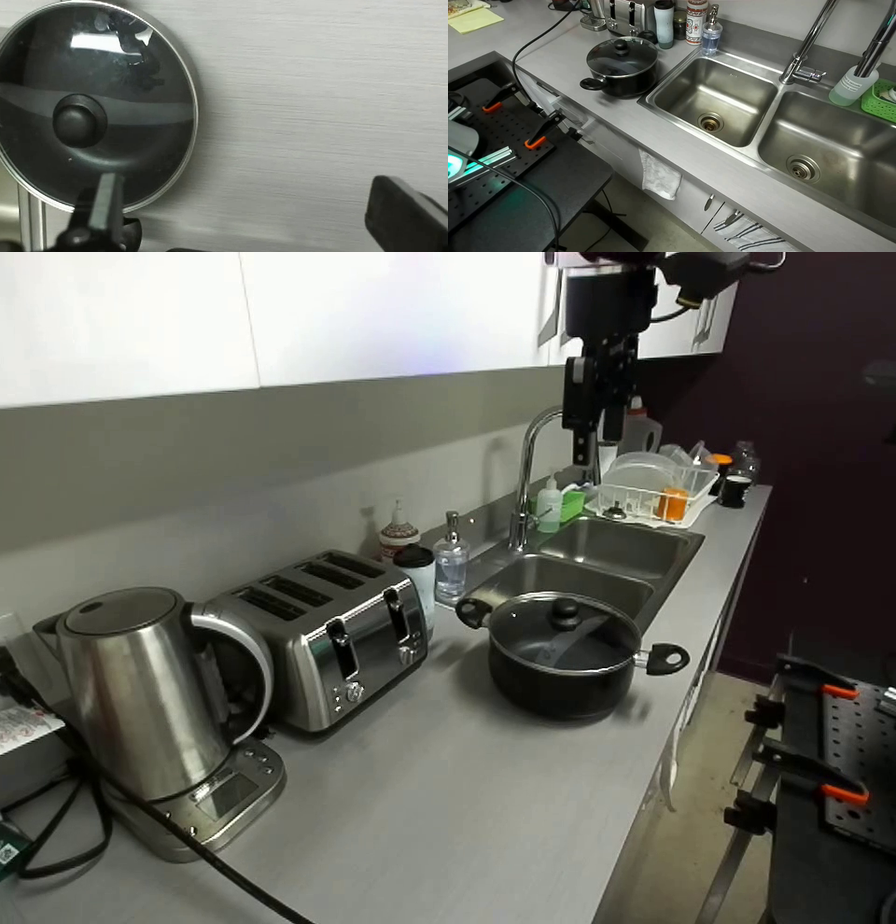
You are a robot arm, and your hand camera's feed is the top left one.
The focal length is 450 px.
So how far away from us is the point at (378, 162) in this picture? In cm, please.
about 60.8cm

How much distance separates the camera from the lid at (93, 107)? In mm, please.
about 446mm

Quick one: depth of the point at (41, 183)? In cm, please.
about 50.6cm

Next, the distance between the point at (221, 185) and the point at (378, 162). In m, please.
about 0.202m

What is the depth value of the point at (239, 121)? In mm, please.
about 594mm

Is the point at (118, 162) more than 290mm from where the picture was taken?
yes

